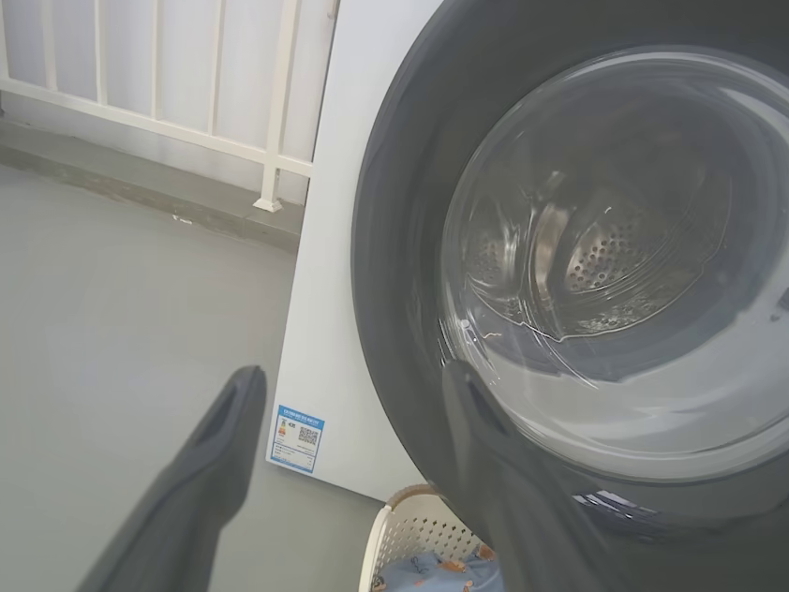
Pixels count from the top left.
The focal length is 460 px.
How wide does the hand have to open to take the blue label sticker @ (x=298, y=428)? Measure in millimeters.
61 mm
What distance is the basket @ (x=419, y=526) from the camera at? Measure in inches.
20.4 in
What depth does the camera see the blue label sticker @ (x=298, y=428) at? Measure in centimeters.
58.7 cm
